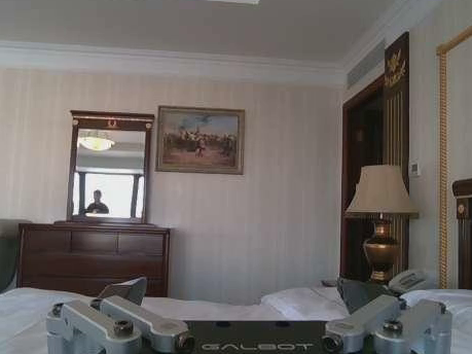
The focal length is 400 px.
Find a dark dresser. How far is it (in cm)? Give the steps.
Position in the image: (67, 256)
Edge pixels: (20, 257), (168, 262)
Size in the image = √((168 - 20)² + (262 - 257)²) = 148 px
True size ≈ 112.3 cm
Distance from the camera = focal length · true size / size in the image = 400 · 112.3 / 148 = 303.5 cm
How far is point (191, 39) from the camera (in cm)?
342.3
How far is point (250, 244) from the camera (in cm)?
367.5
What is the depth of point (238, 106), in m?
3.765
